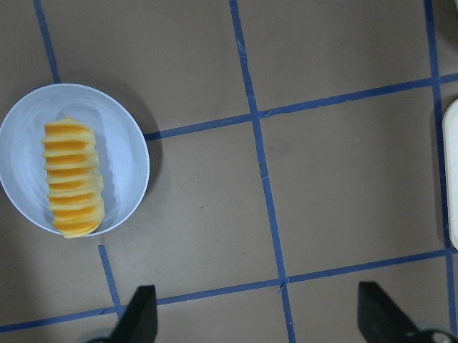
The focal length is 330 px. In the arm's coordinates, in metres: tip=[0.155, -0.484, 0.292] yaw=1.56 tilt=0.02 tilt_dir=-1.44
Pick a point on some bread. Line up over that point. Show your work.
Bread: pixel (75, 181)
Going straight down, the gripper lands at: (243, 188)
Error right in the picture ~ -0.209 m
Error up in the picture ~ 0.021 m
Picture right, in the arm's axes = (cos(yaw), sin(yaw)) = (cos(1.56), sin(1.56)) = (0.011, 1.000)
Picture up, in the arm's axes = (-sin(yaw), cos(yaw)) = (-1.000, 0.011)
Move = error right * picture right + error up * picture up = -0.209 * (0.011, 1.000) + 0.021 * (-1.000, 0.011) = (-0.023, -0.209) m
Target = tip + move = (0.155, -0.484) + (-0.023, -0.209) = (0.132, -0.693) m
Distance to move = sqrt((-0.023)**2 + (-0.209)**2) = 0.210 m
Already lined up (within 0.02 m)? 0.210 >= 0.02, so no
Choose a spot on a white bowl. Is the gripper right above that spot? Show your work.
White bowl: pixel (122, 146)
Going straight down, the gripper lands at: (243, 188)
Error right in the picture ~ -0.164 m
Error up in the picture ~ 0.062 m
Picture right, in the arm's axes = (cos(yaw), sin(yaw)) = (cos(1.56), sin(1.56)) = (0.011, 1.000)
Picture up, in the arm's axes = (-sin(yaw), cos(yaw)) = (-1.000, 0.011)
Move = error right * picture right + error up * picture up = -0.164 * (0.011, 1.000) + 0.062 * (-1.000, 0.011) = (-0.064, -0.163) m
Target = tip + move = (0.155, -0.484) + (-0.064, -0.163) = (0.091, -0.647) m
Distance to move = sqrt((-0.064)**2 + (-0.163)**2) = 0.175 m
Lined up (within 0.02 m)? 0.175 >= 0.02, so no
